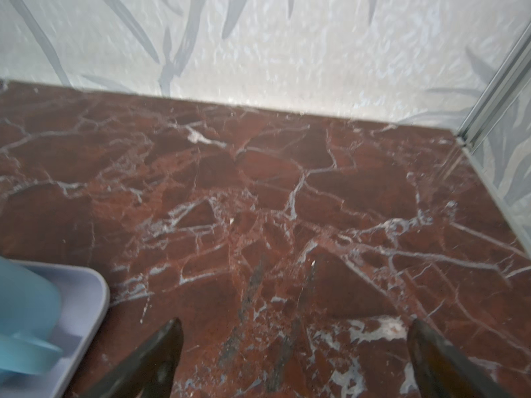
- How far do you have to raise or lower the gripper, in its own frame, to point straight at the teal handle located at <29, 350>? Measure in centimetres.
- 5.1 centimetres down
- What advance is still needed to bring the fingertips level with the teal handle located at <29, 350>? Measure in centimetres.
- 2.1 centimetres
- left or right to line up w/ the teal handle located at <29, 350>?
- left
